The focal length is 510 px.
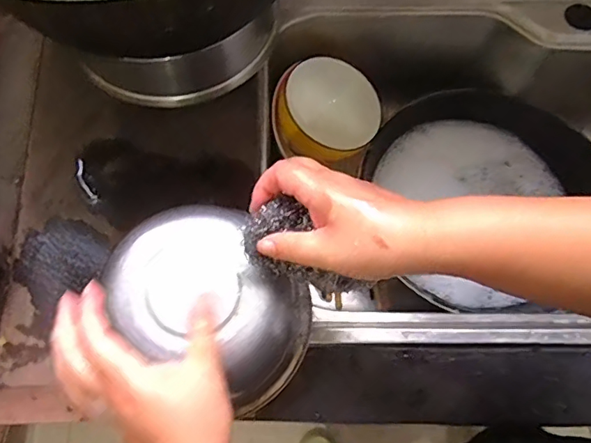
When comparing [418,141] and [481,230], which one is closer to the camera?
[481,230]

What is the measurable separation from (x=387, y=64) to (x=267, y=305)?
0.520 meters

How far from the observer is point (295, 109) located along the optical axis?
2.271ft

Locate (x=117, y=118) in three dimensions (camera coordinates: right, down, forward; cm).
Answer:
(-18.1, -10.5, 50.4)

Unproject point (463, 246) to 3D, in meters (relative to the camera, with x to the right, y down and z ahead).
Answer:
(0.098, 0.015, 0.304)

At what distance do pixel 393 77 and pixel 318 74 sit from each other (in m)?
0.159

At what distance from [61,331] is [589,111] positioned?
732 millimetres

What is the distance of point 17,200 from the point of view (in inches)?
18.63

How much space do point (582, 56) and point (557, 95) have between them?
0.074 m

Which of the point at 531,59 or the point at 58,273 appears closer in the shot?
the point at 58,273

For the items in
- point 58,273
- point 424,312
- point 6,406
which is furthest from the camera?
point 424,312

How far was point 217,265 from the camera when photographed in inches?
14.75

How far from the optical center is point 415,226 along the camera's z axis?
1.021ft

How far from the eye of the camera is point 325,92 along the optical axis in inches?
26.86

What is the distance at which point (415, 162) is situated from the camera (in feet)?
2.282

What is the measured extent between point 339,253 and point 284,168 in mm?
72

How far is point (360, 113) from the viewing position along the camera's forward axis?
27.03 inches

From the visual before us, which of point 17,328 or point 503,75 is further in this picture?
point 503,75

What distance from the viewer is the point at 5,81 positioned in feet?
1.682

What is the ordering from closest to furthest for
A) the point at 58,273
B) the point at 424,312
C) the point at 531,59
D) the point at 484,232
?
the point at 484,232 < the point at 58,273 < the point at 424,312 < the point at 531,59

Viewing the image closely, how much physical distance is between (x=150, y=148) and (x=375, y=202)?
26.8cm

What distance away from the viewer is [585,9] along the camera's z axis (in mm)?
632

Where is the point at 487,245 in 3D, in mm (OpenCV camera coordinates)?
(111, 14, 302)
